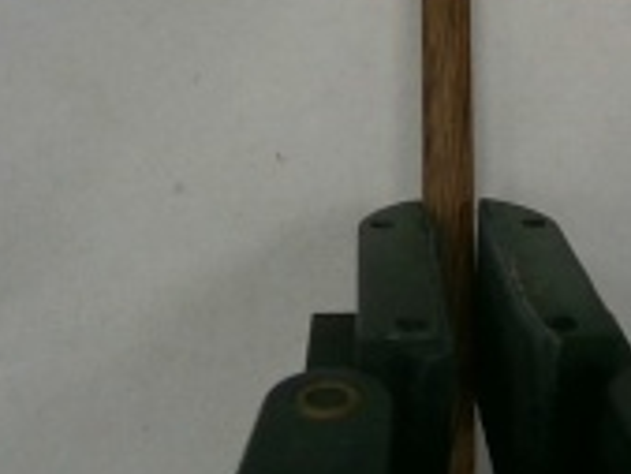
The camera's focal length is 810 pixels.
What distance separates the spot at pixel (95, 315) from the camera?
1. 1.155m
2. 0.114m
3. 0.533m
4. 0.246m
2

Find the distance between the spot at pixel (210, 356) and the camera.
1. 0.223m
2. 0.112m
2

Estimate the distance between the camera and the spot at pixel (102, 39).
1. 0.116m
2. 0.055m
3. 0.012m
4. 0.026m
1

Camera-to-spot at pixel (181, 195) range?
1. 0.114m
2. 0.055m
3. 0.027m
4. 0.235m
1

